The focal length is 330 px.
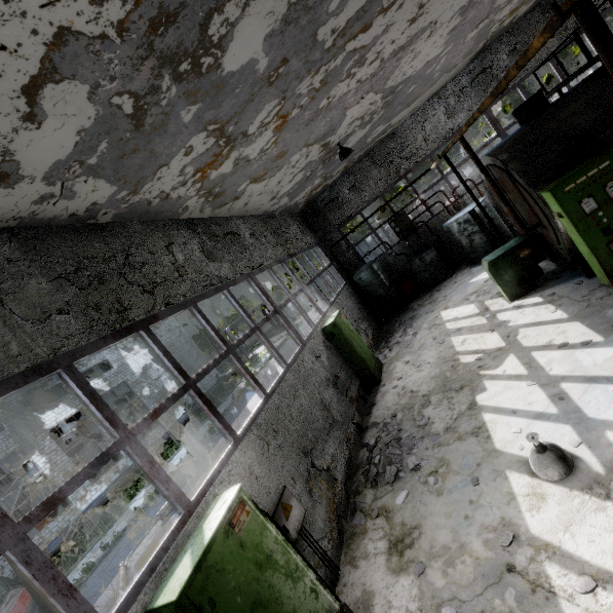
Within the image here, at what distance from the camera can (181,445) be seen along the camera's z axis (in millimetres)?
24386

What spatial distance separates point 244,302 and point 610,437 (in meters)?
58.2

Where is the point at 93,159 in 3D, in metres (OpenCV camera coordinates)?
(-2.73, -1.89, 4.27)

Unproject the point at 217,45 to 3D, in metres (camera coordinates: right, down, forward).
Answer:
(-1.08, -3.15, 3.99)

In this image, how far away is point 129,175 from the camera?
16.5 feet

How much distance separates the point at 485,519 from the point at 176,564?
3.91 meters

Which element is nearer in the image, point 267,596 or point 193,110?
point 267,596

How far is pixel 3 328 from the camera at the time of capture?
360 cm

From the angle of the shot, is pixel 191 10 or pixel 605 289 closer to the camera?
pixel 191 10

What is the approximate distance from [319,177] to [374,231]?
451 cm

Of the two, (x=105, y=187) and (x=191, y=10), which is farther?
(x=105, y=187)

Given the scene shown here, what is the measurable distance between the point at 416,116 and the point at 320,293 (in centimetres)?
922

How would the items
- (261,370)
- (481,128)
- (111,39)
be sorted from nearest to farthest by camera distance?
(111,39), (261,370), (481,128)

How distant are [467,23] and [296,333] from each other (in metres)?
9.90

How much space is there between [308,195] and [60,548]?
72.5 ft

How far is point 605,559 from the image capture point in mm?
3239

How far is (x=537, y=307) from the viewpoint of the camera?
8003 millimetres

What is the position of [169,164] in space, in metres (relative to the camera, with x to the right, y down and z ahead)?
(-2.26, -2.35, 5.49)

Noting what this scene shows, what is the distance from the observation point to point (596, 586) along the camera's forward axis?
3.11 metres

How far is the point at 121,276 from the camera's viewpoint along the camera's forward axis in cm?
529

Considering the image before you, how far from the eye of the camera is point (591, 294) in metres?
7.01

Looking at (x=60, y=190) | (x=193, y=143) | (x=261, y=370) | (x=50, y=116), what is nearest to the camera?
(x=50, y=116)

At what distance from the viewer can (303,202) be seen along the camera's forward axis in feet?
50.5
